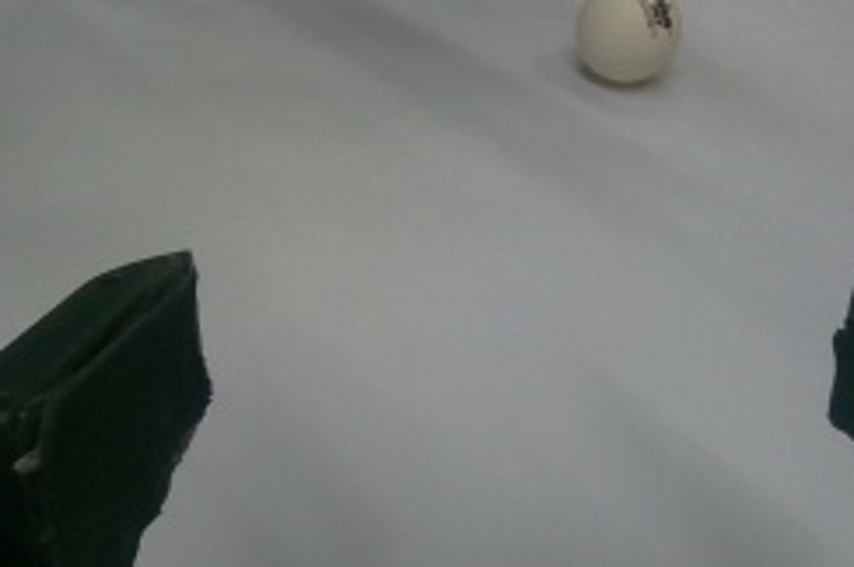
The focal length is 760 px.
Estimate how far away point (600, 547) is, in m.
0.156
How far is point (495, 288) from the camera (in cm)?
21.2
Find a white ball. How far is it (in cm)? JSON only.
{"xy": [628, 29], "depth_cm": 27.7}
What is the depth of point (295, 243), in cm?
22.2
